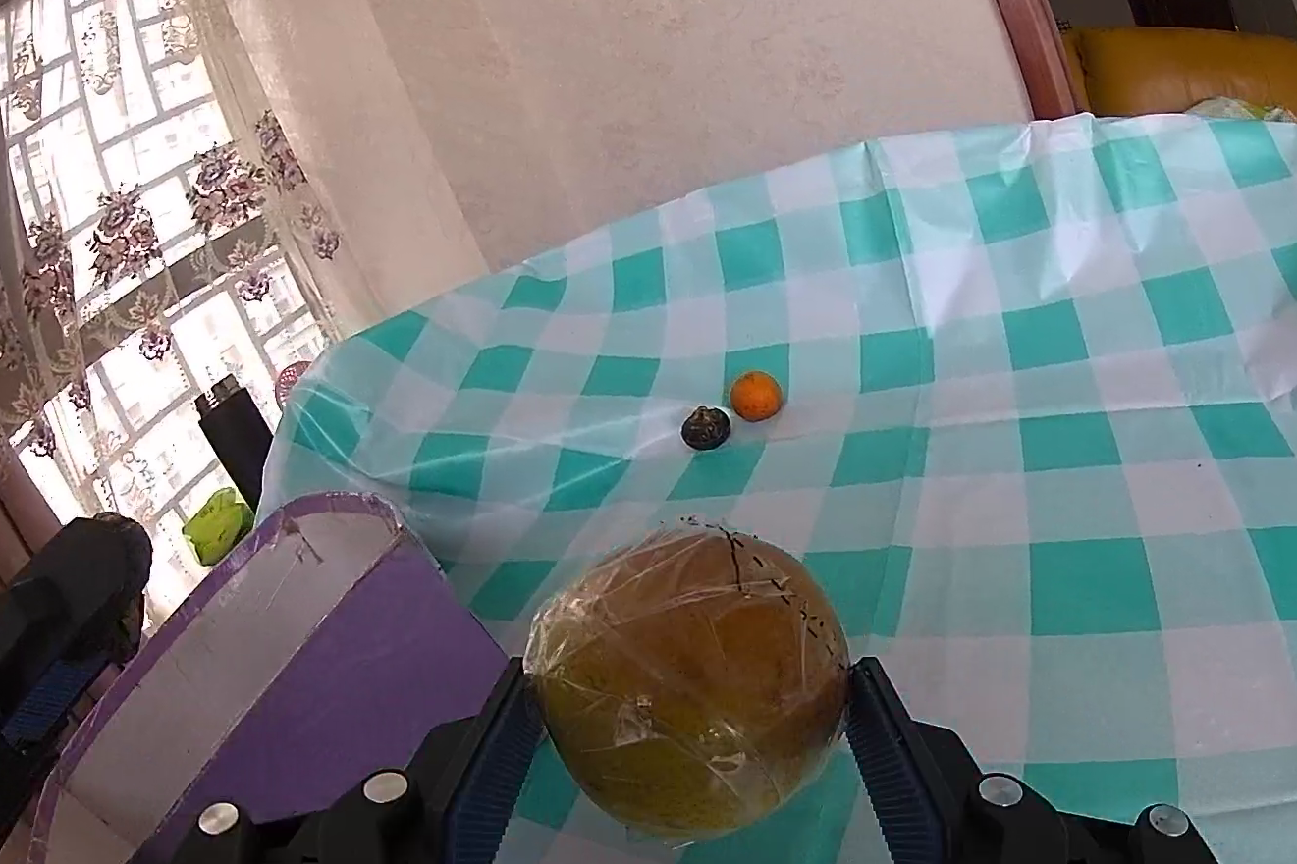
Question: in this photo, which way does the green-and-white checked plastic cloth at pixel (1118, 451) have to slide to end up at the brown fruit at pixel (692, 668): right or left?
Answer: left

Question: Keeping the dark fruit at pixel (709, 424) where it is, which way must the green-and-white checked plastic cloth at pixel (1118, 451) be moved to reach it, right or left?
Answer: left

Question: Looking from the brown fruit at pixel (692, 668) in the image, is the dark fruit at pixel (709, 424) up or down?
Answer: up

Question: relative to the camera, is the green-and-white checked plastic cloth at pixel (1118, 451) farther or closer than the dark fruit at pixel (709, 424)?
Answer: closer

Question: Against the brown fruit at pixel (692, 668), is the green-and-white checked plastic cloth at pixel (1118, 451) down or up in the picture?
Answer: up

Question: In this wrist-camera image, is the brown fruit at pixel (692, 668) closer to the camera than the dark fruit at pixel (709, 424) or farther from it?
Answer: closer

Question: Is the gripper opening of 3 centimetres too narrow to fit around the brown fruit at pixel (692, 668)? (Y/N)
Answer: Y

